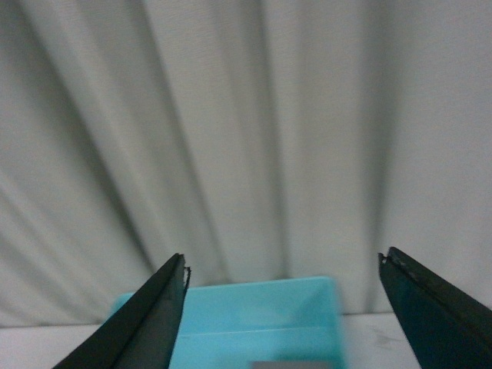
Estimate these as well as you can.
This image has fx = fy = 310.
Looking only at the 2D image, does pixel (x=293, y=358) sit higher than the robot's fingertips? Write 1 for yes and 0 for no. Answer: 0
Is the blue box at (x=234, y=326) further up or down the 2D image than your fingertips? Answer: down
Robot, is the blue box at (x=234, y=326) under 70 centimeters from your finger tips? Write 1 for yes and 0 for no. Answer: 1
